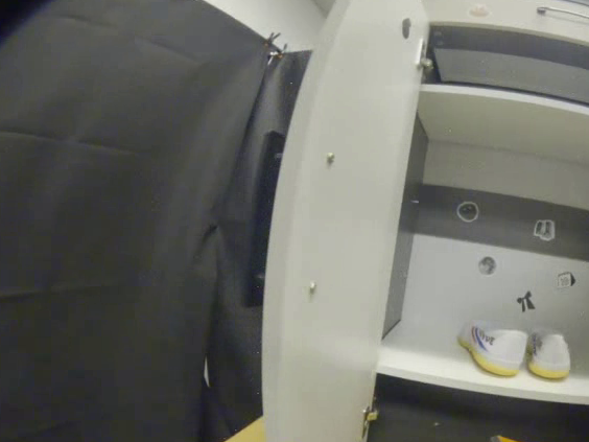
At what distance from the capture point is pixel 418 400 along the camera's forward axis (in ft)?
2.149

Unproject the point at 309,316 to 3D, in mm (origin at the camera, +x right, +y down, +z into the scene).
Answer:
(10, 81, 242)

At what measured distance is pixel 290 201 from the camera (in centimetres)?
21.3

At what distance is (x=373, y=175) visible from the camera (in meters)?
0.334

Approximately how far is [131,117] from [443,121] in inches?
30.88

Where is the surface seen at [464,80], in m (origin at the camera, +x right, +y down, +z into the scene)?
(0.360, -0.396, 0.653)

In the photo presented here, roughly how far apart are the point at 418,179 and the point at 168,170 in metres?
0.708

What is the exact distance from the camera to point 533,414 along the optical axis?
505 mm

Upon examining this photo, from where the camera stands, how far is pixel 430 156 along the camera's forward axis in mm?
699

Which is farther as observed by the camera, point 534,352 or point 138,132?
point 138,132

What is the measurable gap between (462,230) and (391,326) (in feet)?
0.936

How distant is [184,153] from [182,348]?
69.8 centimetres

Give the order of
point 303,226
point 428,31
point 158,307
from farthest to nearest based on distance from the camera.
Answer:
point 158,307 > point 428,31 > point 303,226

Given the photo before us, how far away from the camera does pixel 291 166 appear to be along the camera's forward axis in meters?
0.215

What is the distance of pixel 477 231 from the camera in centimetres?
64.0

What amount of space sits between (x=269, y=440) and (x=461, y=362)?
0.389 meters

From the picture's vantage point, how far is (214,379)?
114.6 centimetres

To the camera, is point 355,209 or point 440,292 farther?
point 440,292

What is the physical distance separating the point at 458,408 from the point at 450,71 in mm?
908

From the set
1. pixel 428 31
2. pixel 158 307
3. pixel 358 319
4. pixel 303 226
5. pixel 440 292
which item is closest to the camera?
pixel 303 226

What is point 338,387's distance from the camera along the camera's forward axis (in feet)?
1.012

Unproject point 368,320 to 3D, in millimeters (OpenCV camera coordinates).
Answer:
(85, 134, 373)
